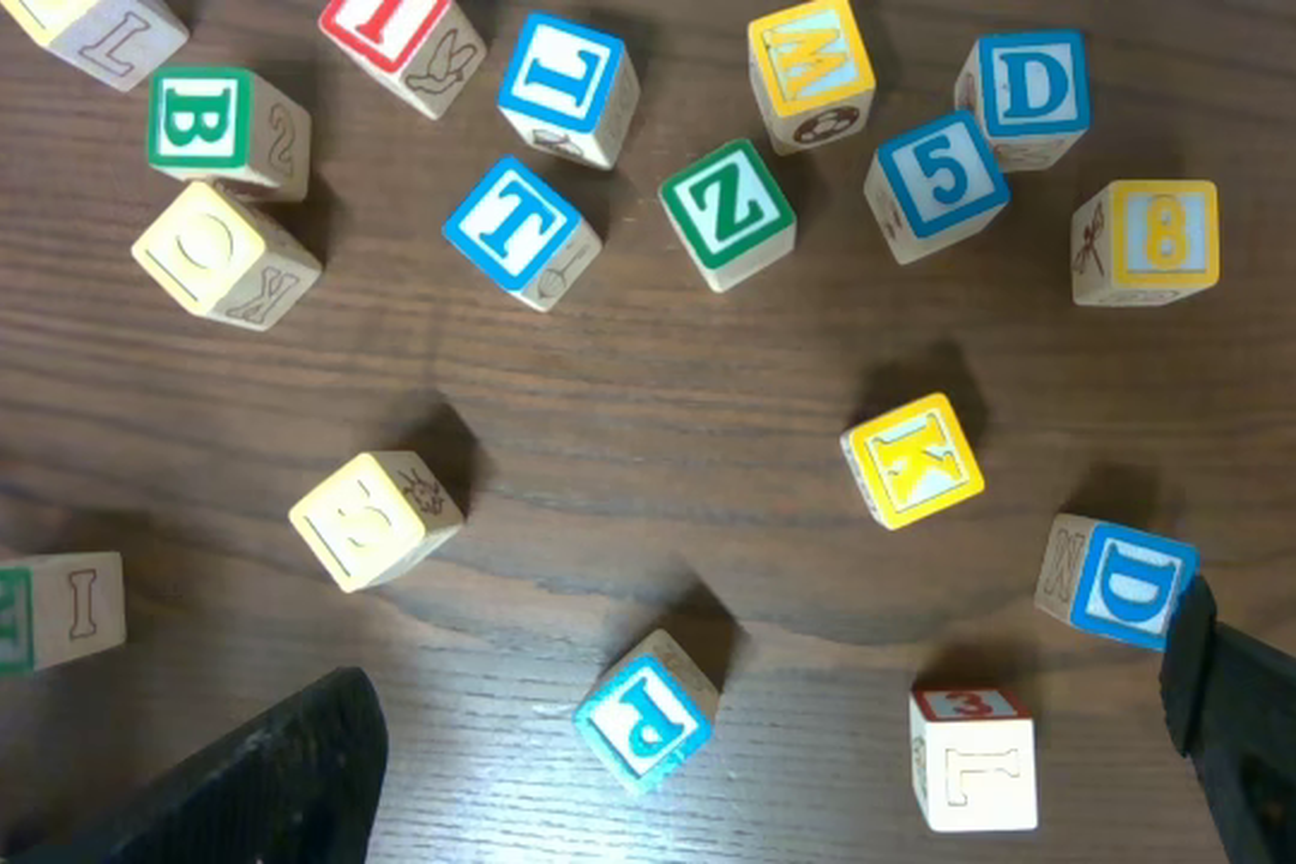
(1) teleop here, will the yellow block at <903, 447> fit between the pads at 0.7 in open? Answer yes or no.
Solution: no
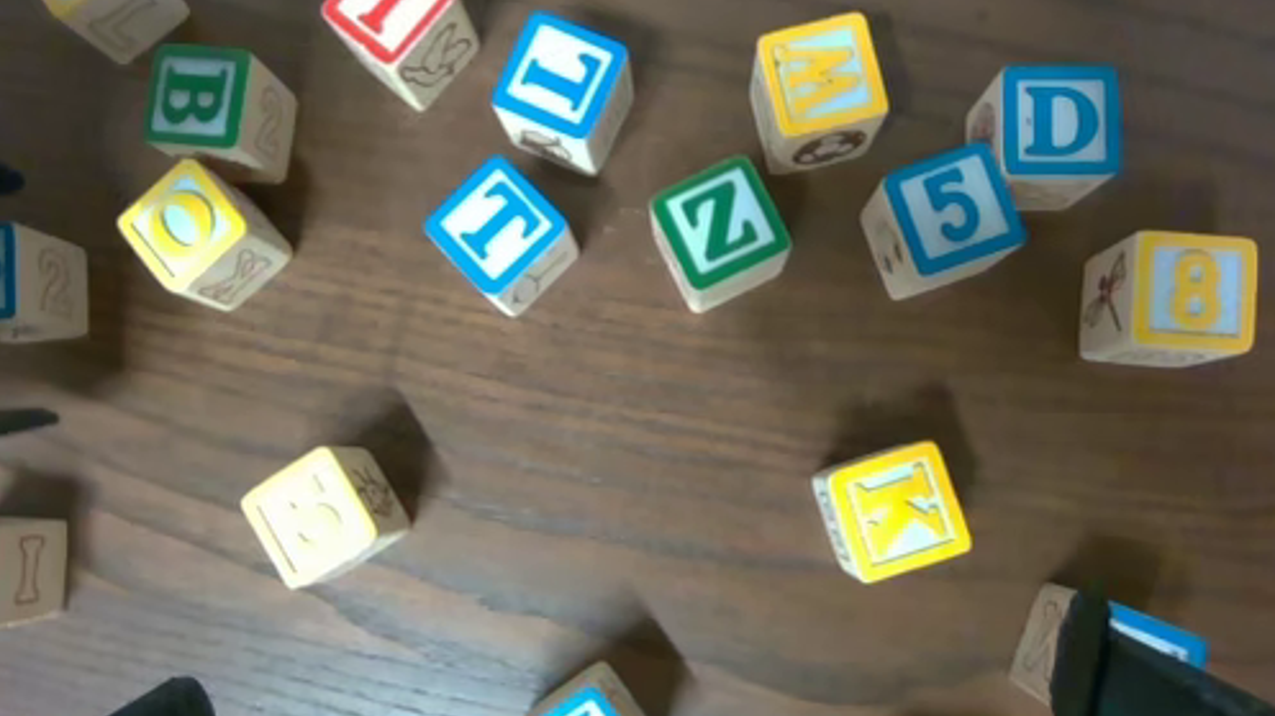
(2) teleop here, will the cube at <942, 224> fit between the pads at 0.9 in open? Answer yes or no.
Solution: no
